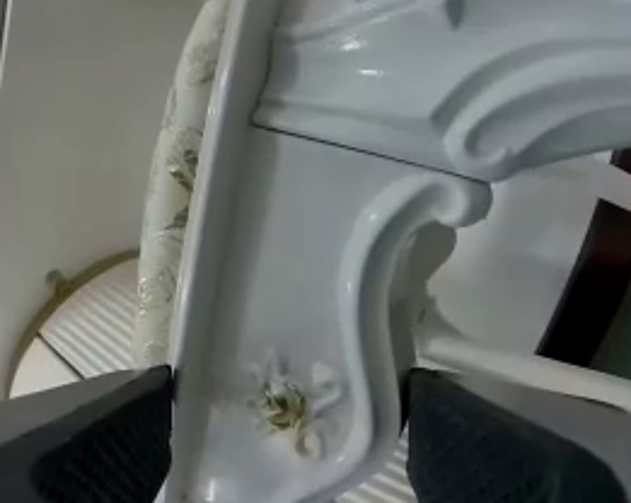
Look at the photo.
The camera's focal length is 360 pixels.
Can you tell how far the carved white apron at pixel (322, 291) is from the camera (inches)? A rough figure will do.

The camera is 3 inches from the carved white apron at pixel (322, 291).

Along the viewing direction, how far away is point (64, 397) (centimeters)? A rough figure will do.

I'd say 7 centimeters.

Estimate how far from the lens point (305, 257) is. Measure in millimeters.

About 85 millimeters from the camera.

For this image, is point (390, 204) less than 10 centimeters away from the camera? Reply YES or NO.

YES

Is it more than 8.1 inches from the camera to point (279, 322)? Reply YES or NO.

NO

